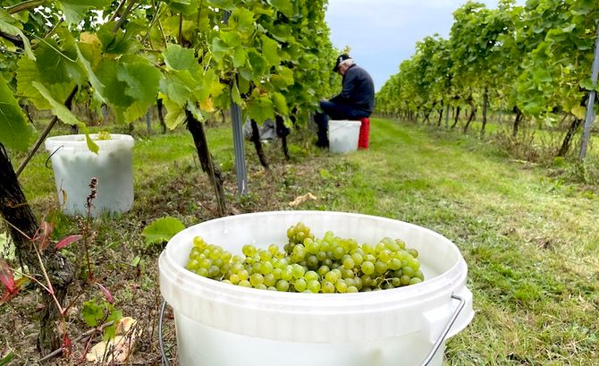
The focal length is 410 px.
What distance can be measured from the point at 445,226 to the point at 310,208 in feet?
3.57

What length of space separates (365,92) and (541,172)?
3.53 meters

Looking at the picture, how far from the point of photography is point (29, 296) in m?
1.88

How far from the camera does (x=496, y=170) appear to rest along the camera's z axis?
5.47 meters

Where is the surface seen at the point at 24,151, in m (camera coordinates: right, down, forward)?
(-0.48, -0.06, 0.72)

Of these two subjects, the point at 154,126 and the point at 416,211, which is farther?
the point at 154,126

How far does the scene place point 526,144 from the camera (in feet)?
21.1

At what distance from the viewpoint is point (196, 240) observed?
1104mm

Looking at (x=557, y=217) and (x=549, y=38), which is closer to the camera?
(x=557, y=217)

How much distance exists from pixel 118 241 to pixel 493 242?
7.94 feet

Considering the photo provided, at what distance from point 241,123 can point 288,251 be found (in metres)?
2.29

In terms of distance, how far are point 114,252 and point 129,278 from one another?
268mm

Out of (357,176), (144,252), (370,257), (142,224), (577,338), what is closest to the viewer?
(370,257)

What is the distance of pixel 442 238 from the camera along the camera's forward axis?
1.09 m

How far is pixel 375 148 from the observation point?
8.00 meters

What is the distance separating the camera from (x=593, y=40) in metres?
5.11

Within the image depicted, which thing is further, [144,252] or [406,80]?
[406,80]

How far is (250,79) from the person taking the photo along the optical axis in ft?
8.02

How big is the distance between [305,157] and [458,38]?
19.5ft

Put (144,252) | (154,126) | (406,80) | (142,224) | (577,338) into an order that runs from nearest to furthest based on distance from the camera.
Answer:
(577,338) → (144,252) → (142,224) → (154,126) → (406,80)

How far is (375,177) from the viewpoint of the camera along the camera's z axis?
4926 millimetres

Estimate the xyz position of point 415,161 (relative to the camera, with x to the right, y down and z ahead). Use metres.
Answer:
(1.76, -0.33, 6.22)

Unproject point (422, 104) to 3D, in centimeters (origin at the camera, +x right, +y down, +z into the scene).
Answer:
(482, -308, 1606)
